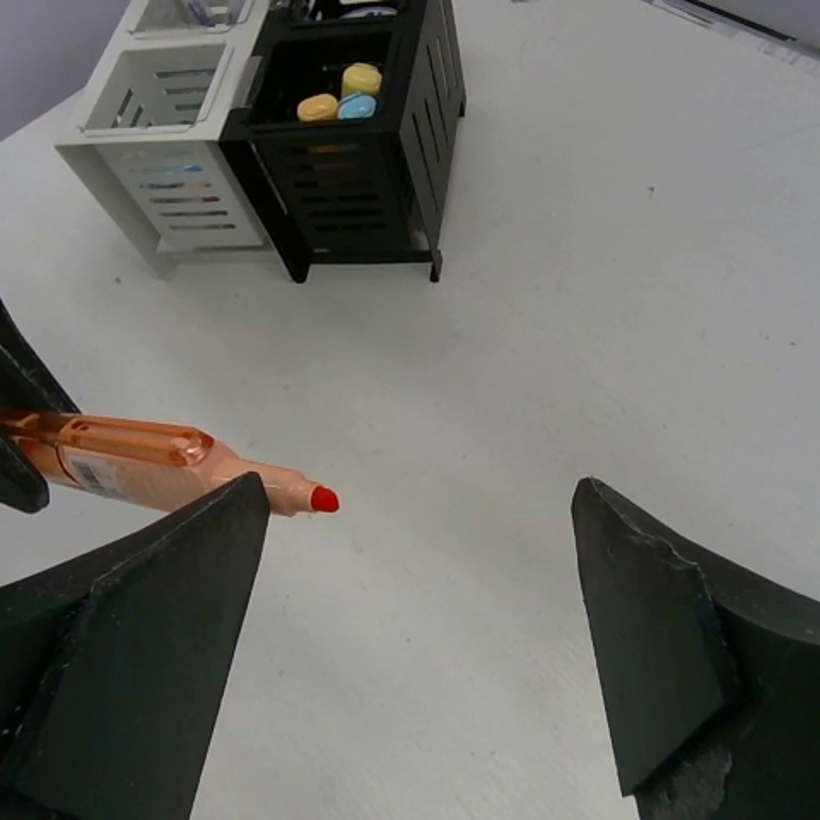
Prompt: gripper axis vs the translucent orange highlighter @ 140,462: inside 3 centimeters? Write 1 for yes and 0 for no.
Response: 0

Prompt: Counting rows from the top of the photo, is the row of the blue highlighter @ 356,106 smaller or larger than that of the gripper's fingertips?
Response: smaller

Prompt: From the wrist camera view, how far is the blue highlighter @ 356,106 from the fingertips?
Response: 29.3 centimeters

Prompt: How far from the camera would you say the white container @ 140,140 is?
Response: 38.7 centimeters

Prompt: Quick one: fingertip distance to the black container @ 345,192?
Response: 31.4 centimeters

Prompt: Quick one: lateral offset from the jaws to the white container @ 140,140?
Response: left: 17.4 centimeters

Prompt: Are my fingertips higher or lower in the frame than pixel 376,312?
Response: lower

